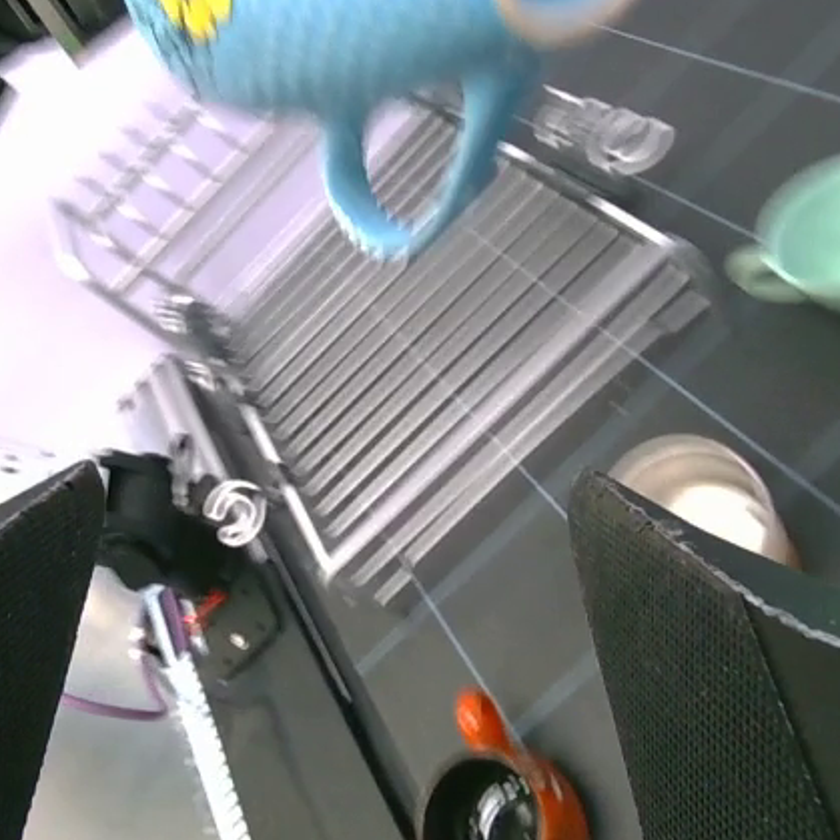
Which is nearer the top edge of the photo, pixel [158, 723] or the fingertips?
The fingertips are nearer the top of the photo than pixel [158, 723].
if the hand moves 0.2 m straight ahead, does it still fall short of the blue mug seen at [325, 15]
No.
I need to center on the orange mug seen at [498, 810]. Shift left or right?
For alignment with the orange mug seen at [498, 810], the direction of travel is right.
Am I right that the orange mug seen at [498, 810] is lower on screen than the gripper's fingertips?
Yes.
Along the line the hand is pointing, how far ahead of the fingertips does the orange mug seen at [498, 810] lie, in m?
Along where the gripper points, the separation between its tips and the orange mug seen at [498, 810] is 0.015 m.
